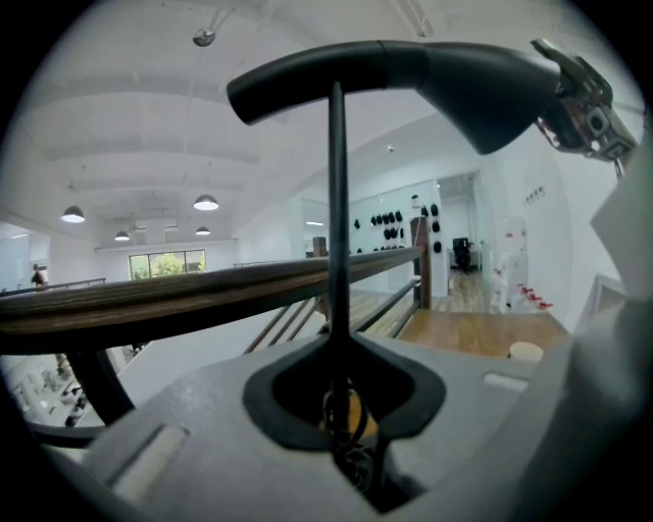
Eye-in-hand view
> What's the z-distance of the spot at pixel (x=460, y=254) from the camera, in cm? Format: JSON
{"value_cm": 455.0}
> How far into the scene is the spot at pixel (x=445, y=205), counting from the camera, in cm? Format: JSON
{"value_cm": 545.9}
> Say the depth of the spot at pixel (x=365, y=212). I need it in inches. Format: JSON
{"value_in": 154.9}
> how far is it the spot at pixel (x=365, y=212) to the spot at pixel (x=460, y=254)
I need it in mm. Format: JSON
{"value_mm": 3890}
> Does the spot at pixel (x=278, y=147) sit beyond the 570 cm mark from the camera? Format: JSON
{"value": false}
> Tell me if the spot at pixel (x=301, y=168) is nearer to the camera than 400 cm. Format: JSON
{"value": true}
